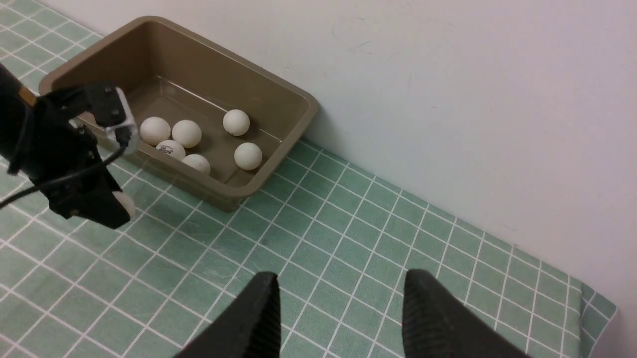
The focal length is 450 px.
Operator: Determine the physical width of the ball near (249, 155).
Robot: About 3.8 centimeters, judging by the image.
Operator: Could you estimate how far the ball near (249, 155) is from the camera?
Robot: The ball near (249, 155) sits about 63.0 centimeters away.
